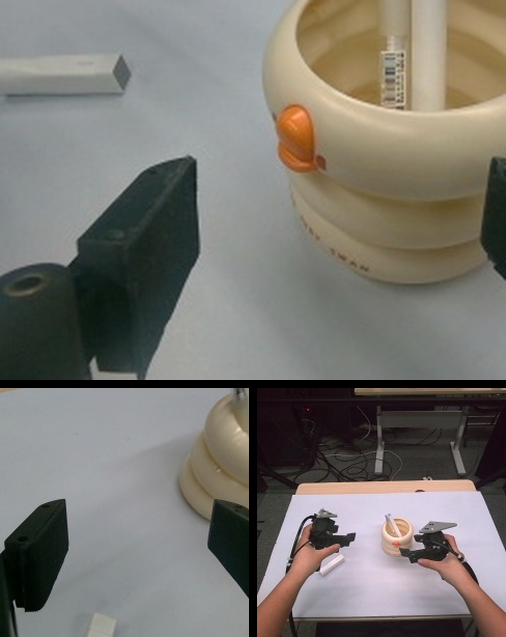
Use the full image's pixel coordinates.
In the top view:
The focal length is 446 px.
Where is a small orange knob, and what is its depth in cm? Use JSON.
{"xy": [298, 136], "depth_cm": 12.9}
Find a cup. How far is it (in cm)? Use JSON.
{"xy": [439, 150], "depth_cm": 11.6}
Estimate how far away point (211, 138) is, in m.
0.253
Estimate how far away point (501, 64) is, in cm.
17.4
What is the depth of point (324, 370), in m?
0.174
